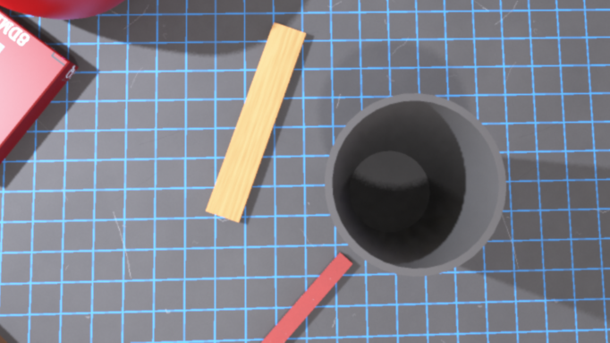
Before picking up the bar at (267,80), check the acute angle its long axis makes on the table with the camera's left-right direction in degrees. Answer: 71°
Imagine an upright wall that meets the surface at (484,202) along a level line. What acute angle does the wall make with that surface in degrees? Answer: 6°
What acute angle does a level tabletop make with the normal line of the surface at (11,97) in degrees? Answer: 90°
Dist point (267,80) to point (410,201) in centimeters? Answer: 10.3 cm
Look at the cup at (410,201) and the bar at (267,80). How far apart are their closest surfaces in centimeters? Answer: 4.6 cm
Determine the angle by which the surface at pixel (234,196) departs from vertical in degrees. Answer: 90°
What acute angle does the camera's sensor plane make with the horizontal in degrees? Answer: 4°
